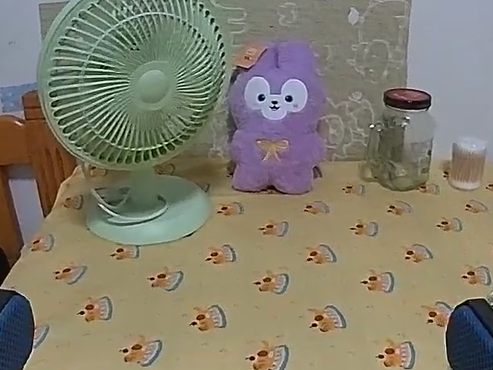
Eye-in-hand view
Query: A tool is carried from the green fan straight over to the purple plush toy. Does it head right or left in the picture?
(a) right
(b) left
Result: (a) right
Query: If I crop a thin strip at a time from the right side, which of the green fan or the purple plush toy stays in the picture longer?
(a) the purple plush toy
(b) the green fan
Result: (b) the green fan
